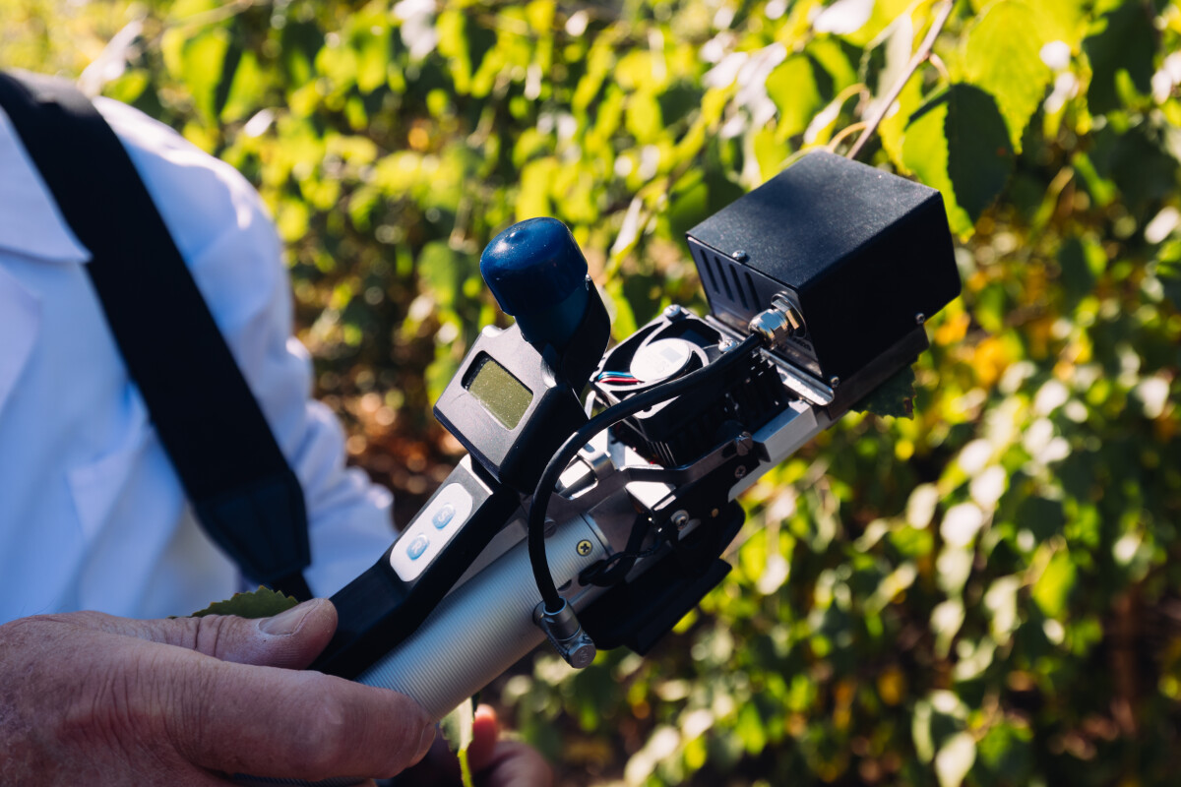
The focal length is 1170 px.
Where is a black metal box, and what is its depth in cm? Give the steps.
Position in the image: (831, 259)
Endpoints: (691, 252), (956, 268)
Size in the image = sqrt((956 - 691)^2 + (268 - 252)^2) = 265 px
Real size ≈ 9.7 cm
Depth = focal length * real size / size in the image = 1170 * 9.7 / 265 = 42.8 cm
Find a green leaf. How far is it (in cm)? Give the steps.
Position in the image: (961, 151)
Endpoints: (951, 85), (970, 234)
Size in the image = sqrt((970 - 951)^2 + (234 - 85)^2) = 150 px
Real size ≈ 6.2 cm
Depth = focal length * real size / size in the image = 1170 * 6.2 / 150 = 48.4 cm
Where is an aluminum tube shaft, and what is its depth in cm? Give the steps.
Position in the image: (479, 627)
Endpoints: (402, 693), (592, 530)
Size in the image = sqrt((592 - 402)^2 + (693 - 530)^2) = 250 px
Real size ≈ 9.0 cm
Depth = focal length * real size / size in the image = 1170 * 9.0 / 250 = 42.1 cm
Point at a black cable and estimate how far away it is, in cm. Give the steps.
Position in the image: (590, 433)
Endpoints: (530, 563), (752, 334)
Size in the image = sqrt((752 - 530)^2 + (563 - 334)^2) = 319 px
Real size ≈ 10.8 cm
Depth = focal length * real size / size in the image = 1170 * 10.8 / 319 = 39.6 cm
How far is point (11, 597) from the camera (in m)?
0.537
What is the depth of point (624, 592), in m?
0.436
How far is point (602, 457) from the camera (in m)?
0.421
